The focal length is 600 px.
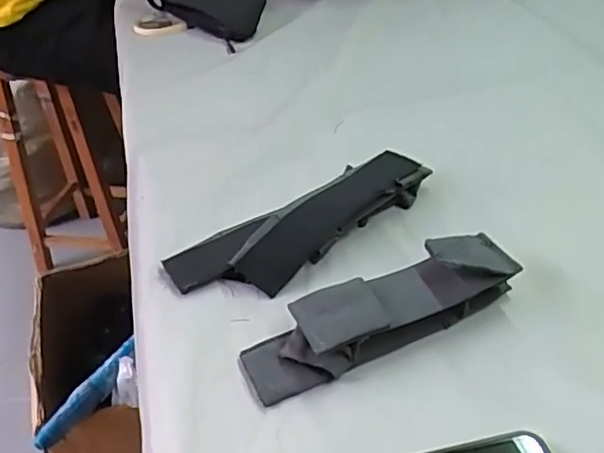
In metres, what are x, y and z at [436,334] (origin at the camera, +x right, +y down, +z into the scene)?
(0.089, 0.072, 0.396)

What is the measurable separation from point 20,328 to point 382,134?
1197 millimetres

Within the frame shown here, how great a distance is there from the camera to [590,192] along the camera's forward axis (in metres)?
0.600

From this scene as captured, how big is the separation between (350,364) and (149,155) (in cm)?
33.3

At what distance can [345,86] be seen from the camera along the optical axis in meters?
0.699

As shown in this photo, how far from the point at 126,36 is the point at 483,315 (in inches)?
30.73

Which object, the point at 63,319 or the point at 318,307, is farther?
the point at 63,319

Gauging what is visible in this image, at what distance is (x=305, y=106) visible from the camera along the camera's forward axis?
68.1cm

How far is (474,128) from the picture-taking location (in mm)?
655

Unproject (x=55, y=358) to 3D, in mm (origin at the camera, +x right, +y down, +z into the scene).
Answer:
(-502, 268, 1215)

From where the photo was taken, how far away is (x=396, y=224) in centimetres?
50.0

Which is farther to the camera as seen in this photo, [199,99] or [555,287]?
[199,99]

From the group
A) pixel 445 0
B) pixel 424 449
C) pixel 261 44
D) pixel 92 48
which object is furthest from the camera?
pixel 92 48

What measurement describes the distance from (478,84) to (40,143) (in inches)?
53.82

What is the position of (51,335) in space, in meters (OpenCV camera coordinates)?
(-0.511, 0.222, 1.216)

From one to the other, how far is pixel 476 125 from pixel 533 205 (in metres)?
0.118

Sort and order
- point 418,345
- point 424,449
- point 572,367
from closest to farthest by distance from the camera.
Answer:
1. point 424,449
2. point 572,367
3. point 418,345

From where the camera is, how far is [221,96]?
69.5 centimetres

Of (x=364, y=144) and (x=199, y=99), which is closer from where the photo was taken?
(x=364, y=144)

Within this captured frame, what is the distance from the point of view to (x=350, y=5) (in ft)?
3.202

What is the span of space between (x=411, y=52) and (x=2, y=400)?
44.36 inches

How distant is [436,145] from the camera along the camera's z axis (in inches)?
25.09

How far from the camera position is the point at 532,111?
684mm
